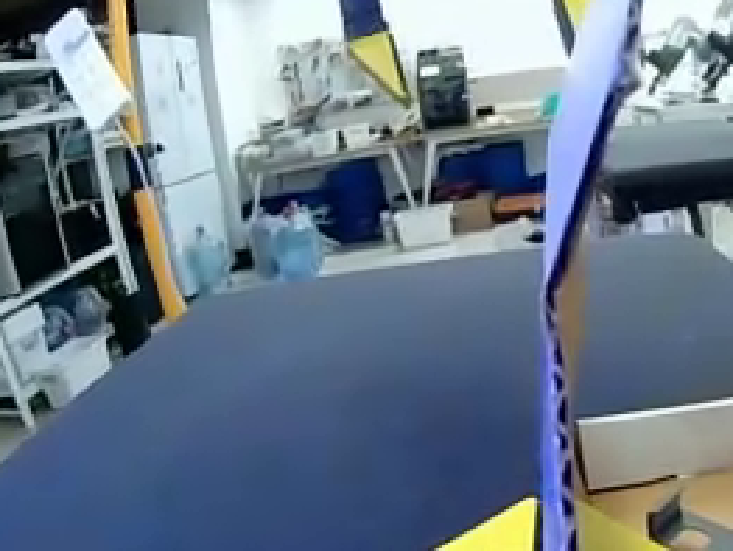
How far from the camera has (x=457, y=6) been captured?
177.53 inches

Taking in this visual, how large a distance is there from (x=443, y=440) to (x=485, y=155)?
4278 millimetres

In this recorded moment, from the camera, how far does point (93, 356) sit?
2.876 meters

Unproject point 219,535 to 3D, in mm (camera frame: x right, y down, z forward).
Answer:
(-90, 139, 301)

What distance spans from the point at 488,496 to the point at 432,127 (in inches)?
171.08

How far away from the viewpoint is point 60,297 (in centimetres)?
301.1

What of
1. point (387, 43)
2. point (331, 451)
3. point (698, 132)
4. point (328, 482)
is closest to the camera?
point (387, 43)

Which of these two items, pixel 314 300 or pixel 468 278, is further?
pixel 314 300

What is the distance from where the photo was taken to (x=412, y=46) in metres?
4.698

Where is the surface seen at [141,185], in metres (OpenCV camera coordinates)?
(-0.420, -0.158, 1.019)

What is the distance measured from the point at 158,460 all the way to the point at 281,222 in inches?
144.02

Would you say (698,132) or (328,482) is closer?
(328,482)

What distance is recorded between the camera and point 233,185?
186.71 inches

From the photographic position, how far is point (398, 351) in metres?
0.489

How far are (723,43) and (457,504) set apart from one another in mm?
1422

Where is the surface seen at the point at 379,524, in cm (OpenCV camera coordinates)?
(0.1, 12.4, 28.0)

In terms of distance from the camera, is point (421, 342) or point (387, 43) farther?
point (421, 342)

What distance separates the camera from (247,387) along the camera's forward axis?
49.4 centimetres

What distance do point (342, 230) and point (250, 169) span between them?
959 mm

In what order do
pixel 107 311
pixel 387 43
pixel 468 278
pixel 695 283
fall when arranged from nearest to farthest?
pixel 387 43 → pixel 695 283 → pixel 468 278 → pixel 107 311

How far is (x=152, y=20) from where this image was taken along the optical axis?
4625 mm

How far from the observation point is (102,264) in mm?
3490

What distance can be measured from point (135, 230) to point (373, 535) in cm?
393.6
